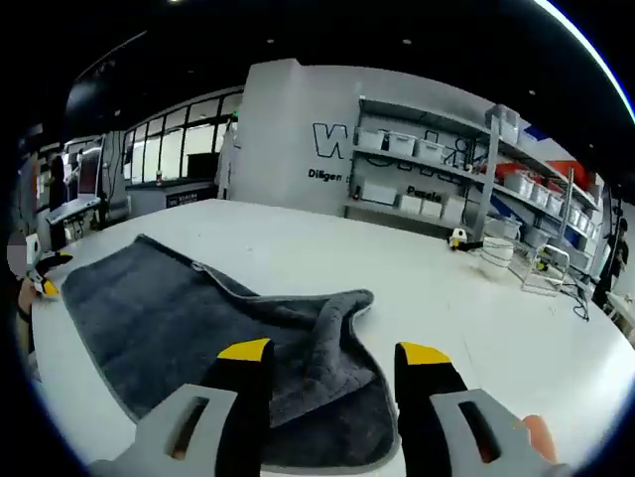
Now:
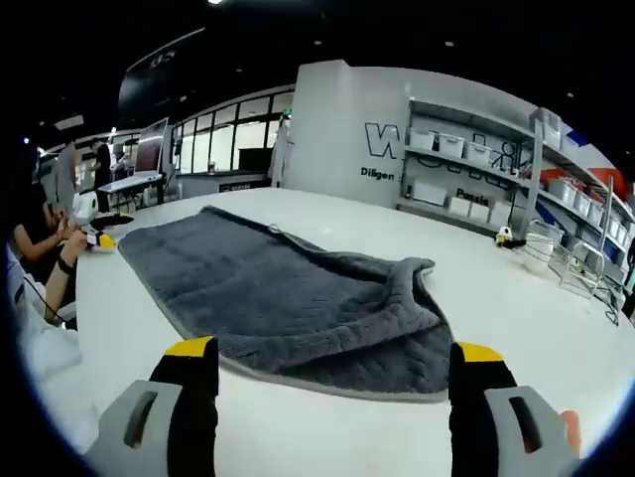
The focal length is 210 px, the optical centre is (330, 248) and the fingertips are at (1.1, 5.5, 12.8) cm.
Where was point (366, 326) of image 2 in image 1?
[288, 398]
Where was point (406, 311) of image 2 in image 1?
[331, 375]
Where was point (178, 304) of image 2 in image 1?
[111, 372]
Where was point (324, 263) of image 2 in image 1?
[247, 309]
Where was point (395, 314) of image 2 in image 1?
[318, 380]
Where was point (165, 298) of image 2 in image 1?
[100, 363]
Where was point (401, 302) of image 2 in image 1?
[325, 364]
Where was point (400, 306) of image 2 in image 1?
[324, 369]
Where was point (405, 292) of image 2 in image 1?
[330, 349]
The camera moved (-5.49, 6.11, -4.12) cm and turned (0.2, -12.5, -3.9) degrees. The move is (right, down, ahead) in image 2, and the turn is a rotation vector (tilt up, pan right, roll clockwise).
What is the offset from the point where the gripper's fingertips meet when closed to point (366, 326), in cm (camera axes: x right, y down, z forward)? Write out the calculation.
Match in image 1: (288, 398)
Lens distortion: too large to triangulate
Depth ≈ 18.6 cm
Right of the camera ≈ 3.4 cm
Down from the camera ≈ 7.3 cm
From the fingertips = (right, down, depth) - fingertips = (3.4, 7.3, 18.6) - (1.1, 5.5, 12.8) = (2.3, 1.8, 5.8) cm
Between the fingers? no
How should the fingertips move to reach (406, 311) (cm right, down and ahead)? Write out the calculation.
Match in image 1: (331, 375)
Lens distortion: too large to triangulate
Depth ≈ 20.3 cm
Right of the camera ≈ 7.9 cm
Down from the camera ≈ 6.6 cm
From the fingertips = (right, down, depth) - fingertips = (7.9, 6.6, 20.3) - (1.1, 5.5, 12.8) = (6.8, 1.1, 7.5) cm
Between the fingers? no
